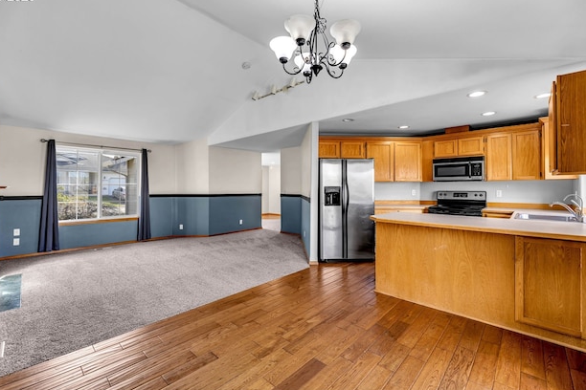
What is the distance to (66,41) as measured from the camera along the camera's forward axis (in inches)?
122

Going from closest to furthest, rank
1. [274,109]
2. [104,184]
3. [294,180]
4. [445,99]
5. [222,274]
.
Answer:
[445,99] < [222,274] < [274,109] < [104,184] < [294,180]

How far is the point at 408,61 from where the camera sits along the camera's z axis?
121 inches

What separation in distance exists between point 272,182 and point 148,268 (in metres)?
7.19

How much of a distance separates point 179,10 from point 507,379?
4.42 metres

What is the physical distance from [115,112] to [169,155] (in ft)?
6.94

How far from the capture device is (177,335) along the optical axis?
2.15 metres

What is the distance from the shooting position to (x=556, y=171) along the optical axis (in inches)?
80.8

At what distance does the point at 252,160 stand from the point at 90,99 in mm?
3866

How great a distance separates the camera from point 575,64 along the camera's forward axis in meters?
2.28

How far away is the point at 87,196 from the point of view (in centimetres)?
556

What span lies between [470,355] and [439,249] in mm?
958

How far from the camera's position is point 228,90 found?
4903 millimetres

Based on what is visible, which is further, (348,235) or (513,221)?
(348,235)

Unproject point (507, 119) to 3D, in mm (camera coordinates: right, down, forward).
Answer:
(3283, -1170, 4051)

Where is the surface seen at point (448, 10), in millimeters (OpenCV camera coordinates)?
(978, -1159, 1659)

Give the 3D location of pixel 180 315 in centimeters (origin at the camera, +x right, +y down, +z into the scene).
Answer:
(-103, 111, 250)

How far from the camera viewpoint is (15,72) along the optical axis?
3434 mm

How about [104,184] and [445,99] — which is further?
[104,184]

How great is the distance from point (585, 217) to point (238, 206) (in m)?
6.29

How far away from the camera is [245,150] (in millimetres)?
7201

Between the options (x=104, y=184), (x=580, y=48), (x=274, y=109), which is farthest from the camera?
(x=104, y=184)

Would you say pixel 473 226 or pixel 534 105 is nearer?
pixel 473 226
